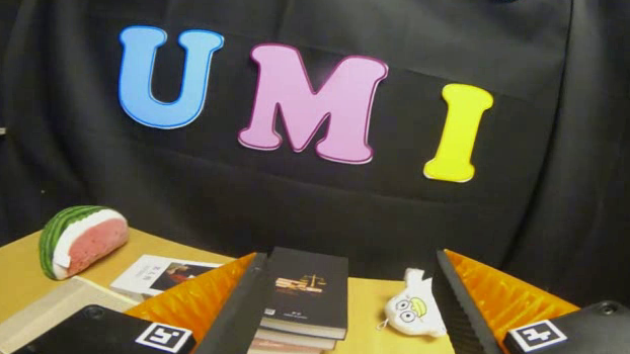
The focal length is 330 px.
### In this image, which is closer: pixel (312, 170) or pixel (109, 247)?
pixel (109, 247)

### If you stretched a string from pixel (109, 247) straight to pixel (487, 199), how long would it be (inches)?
41

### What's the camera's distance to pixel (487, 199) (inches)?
36

